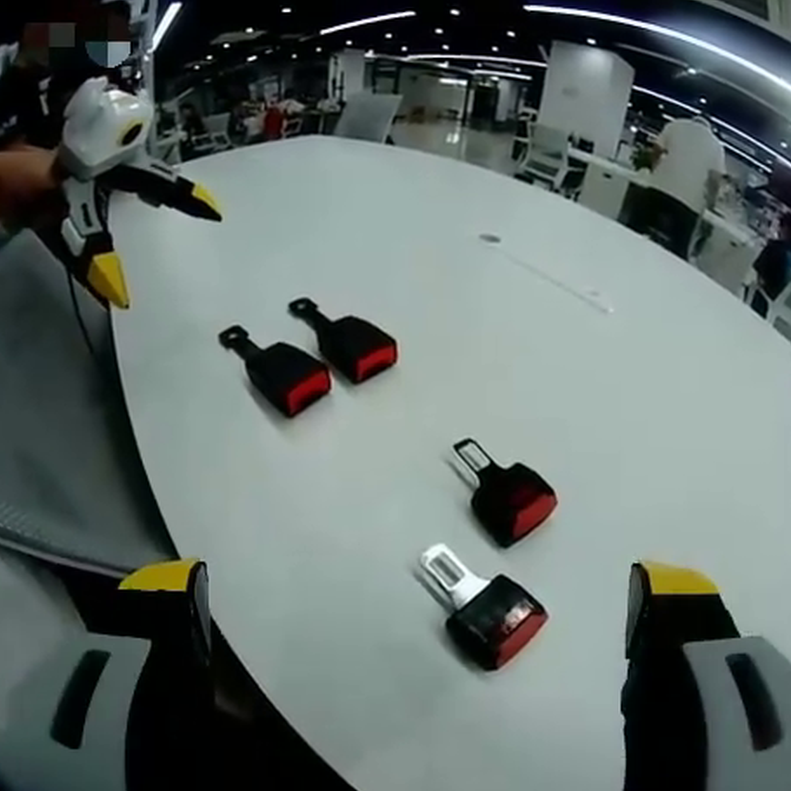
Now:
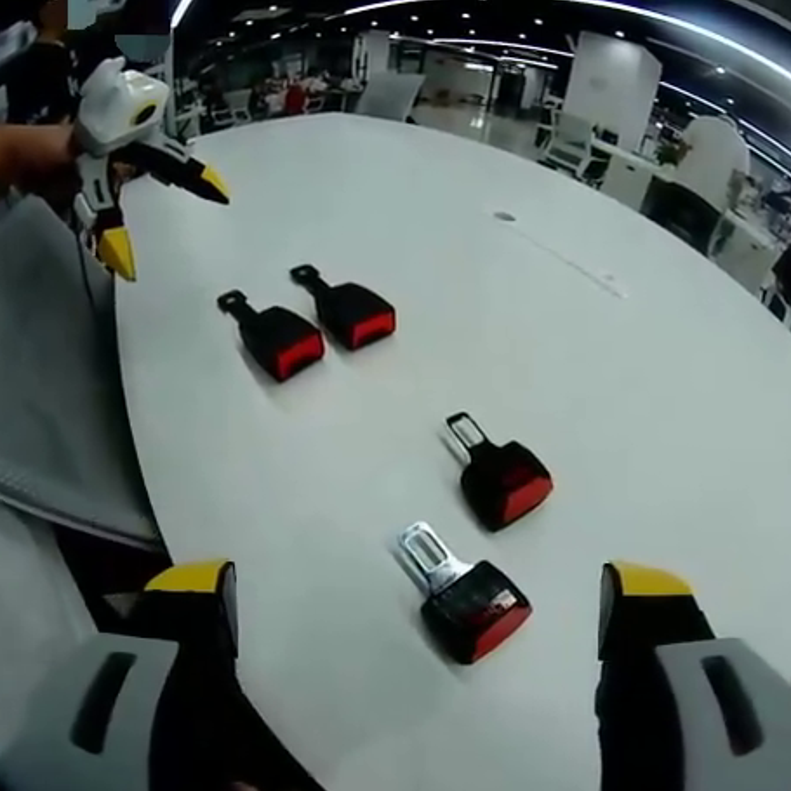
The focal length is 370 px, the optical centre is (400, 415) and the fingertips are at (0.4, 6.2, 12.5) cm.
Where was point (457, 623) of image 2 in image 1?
[481, 634]
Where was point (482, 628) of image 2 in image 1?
[504, 637]
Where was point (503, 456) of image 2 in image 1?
[509, 477]
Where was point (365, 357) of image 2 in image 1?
[371, 388]
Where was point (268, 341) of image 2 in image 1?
[275, 378]
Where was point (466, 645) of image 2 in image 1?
[490, 654]
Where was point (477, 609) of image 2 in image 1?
[497, 620]
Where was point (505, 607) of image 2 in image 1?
[523, 616]
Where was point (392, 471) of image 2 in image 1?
[405, 498]
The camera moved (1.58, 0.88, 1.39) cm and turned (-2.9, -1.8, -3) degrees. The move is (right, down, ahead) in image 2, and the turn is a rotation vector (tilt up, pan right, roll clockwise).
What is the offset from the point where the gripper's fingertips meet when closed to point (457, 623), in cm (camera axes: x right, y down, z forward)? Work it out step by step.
Same point in image 1: (481, 634)
Lens distortion: too large to triangulate
Depth by eye ≈ 17.7 cm
Right of the camera ≈ 3.1 cm
Down from the camera ≈ 11.3 cm
Offset = (right, down, depth) - fingertips = (3.1, 11.3, 17.7) - (0.4, 6.2, 12.5) = (2.7, 5.1, 5.2) cm
Would the fingertips close on that exact spot? no
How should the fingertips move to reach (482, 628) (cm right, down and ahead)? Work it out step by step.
Same point in image 1: (504, 637)
Lens distortion: too large to triangulate
Depth by eye ≈ 17.4 cm
Right of the camera ≈ 4.4 cm
Down from the camera ≈ 11.6 cm
Offset = (right, down, depth) - fingertips = (4.4, 11.6, 17.4) - (0.4, 6.2, 12.5) = (4.0, 5.4, 4.9) cm
Would the fingertips close on that exact spot? no
